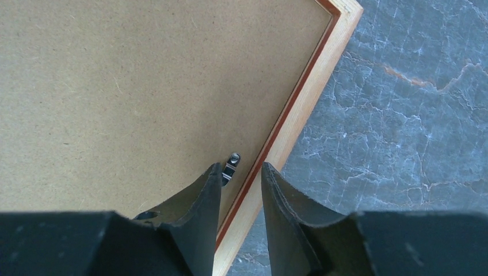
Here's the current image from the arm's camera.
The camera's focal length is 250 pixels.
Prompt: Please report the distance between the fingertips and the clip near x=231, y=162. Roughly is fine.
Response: 0.01 meters.

